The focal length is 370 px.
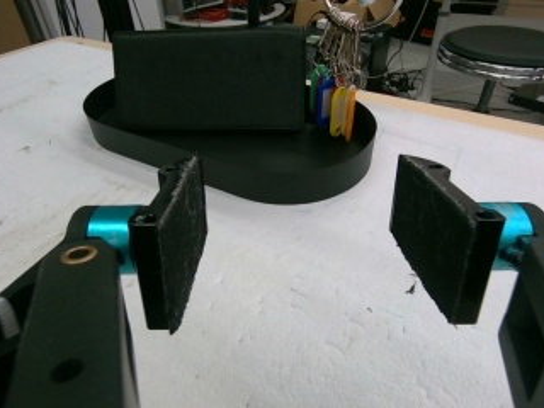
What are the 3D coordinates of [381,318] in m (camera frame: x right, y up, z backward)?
(0.060, -0.063, -0.204)

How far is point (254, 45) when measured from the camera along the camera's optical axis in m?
0.337

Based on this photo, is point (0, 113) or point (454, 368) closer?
point (454, 368)

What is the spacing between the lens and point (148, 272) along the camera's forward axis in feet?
0.255

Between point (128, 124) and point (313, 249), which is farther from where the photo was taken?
point (128, 124)

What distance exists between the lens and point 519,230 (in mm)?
81

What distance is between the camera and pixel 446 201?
8.5 cm

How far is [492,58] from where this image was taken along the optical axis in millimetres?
871

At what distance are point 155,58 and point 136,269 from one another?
31.8cm

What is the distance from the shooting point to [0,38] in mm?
1615

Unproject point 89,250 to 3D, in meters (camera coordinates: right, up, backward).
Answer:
(-0.036, -0.009, -0.072)

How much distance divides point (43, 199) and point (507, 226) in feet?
1.033

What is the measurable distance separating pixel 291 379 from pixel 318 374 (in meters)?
0.014

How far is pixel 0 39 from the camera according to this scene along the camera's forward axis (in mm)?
1617

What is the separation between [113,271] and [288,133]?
31.1cm

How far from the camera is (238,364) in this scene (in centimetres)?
18.5

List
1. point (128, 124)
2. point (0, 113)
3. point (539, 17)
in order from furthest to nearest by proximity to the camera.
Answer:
point (539, 17)
point (0, 113)
point (128, 124)

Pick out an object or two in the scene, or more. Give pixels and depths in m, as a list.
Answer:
- tags (337, 102): 0.324 m
- wallet (208, 80): 0.348 m
